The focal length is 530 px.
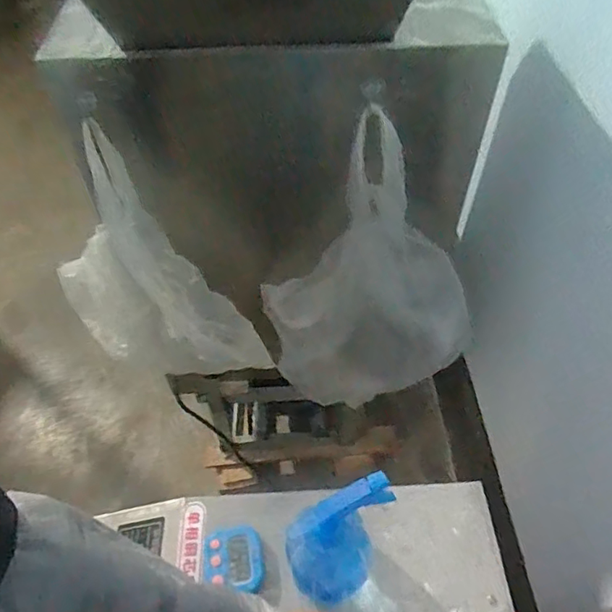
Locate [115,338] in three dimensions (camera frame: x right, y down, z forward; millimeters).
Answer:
(-364, 62, 1016)

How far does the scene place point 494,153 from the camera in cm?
119.9

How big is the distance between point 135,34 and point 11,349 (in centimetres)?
156.2

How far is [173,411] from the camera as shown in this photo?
1.67 m

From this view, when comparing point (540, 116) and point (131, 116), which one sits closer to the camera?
point (131, 116)

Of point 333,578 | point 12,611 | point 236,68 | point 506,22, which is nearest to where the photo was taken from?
point 12,611

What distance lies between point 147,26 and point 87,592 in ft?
1.86

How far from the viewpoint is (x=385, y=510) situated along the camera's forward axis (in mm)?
615

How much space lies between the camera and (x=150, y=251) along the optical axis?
820mm

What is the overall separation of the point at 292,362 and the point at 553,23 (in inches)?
29.36

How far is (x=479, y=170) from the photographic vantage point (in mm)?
1225

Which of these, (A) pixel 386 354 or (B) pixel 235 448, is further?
(B) pixel 235 448

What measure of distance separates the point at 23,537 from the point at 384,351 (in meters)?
0.76

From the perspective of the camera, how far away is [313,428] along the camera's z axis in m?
1.45

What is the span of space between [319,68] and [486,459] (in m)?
1.13

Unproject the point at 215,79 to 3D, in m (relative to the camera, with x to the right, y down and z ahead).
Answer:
(-0.120, -0.300, 0.703)

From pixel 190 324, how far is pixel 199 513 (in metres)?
0.31

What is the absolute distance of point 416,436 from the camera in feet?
4.73

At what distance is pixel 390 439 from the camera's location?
1448 mm

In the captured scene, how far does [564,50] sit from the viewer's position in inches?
38.03

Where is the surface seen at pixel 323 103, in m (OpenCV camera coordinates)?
(0.024, -0.286, 0.750)

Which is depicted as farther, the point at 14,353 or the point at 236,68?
the point at 14,353

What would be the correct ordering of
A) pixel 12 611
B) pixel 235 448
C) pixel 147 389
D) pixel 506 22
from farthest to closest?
1. pixel 147 389
2. pixel 235 448
3. pixel 506 22
4. pixel 12 611
